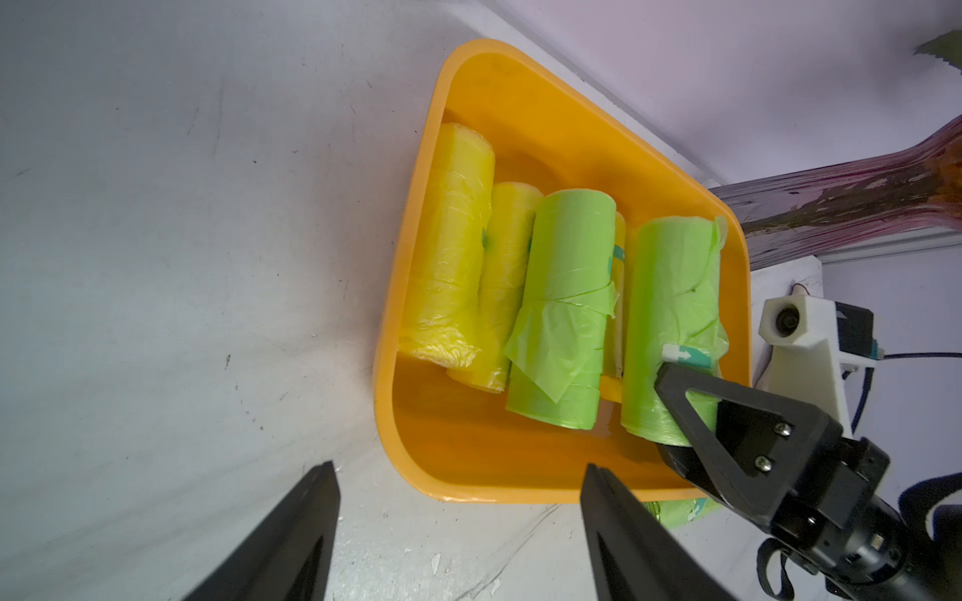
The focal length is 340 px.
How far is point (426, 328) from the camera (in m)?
0.180
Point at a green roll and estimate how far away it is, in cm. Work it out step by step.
Pixel: (556, 343)
Edges: (544, 421), (581, 189)
Apparent span = sqrt((581 - 544)**2 + (421 - 189)**2) = 235 px
Physical span ~ 12.5 cm
Depth = focal length * physical span / apparent span = 340 * 12.5 / 235 = 18.1 cm
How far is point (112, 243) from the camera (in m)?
0.162
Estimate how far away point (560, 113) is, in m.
0.243
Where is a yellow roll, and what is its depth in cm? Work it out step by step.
Pixel: (516, 199)
Edges: (474, 386), (525, 184)
Apparent span = sqrt((525 - 474)**2 + (386 - 184)**2) = 208 px
Physical span ~ 12.9 cm
Depth = focal length * physical span / apparent span = 340 * 12.9 / 208 = 21.1 cm
